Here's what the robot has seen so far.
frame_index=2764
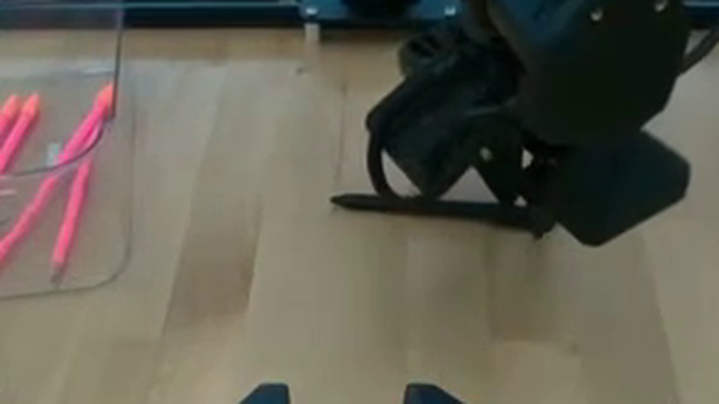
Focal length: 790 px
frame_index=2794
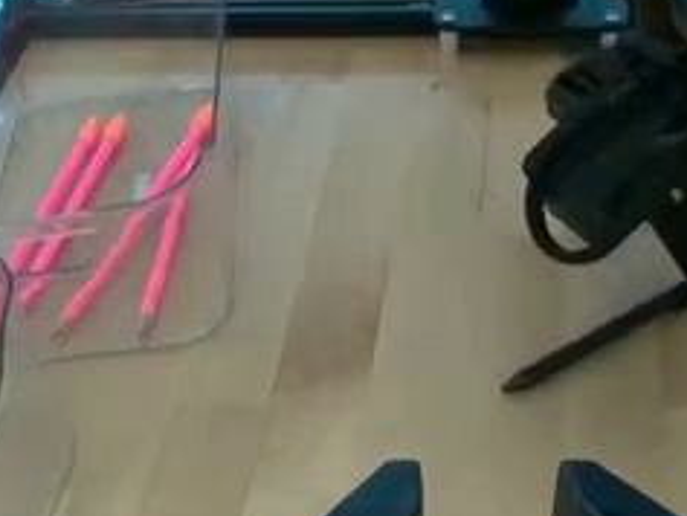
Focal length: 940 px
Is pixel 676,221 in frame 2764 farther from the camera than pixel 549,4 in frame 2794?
No
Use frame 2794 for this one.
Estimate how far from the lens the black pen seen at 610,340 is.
About 45.7 cm
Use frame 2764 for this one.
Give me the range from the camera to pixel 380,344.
About 44.5 cm
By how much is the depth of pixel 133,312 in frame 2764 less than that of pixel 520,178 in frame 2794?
9.5 cm
